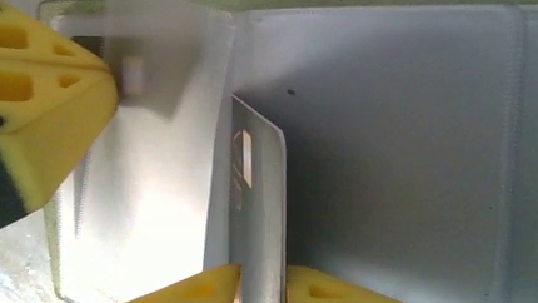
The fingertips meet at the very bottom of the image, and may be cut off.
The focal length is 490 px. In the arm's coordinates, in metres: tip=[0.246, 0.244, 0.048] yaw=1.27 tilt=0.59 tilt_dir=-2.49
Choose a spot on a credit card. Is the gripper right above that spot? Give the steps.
Credit card: pixel (259, 199)
Where the gripper would land: (331, 225)
Error right in the image ≈ -0.010 m
Error up in the image ≈ 0.012 m
Image right, in the arm's axes = (cos(yaw), sin(yaw)) = (cos(1.27), sin(1.27)) = (0.296, 0.955)
Image up, in the arm's axes = (-sin(yaw), cos(yaw)) = (-0.955, 0.296)
Move = error right · image right + error up · image up = -0.010 · (0.296, 0.955) + 0.012 · (-0.955, 0.296) = (-0.014, -0.006) m
Goal = tip + move = (0.246, 0.244) + (-0.014, -0.006) = (0.232, 0.238) m
Distance to move = √((-0.014)² + (-0.006)²) = 0.015 m
Lined up (within 0.02 m)? 0.015 < 0.02, so yes
